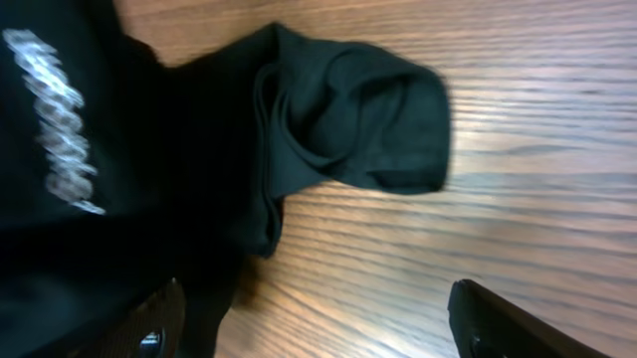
Between the point at x=116, y=272 and the point at x=55, y=72, the nearer to the camera turns out to be the point at x=55, y=72.
Seen from the camera, the point at x=603, y=132 lies at a depth of 0.143m.
From the camera's viewpoint, the closer of the point at x=396, y=152 and the point at x=284, y=262 is the point at x=396, y=152.
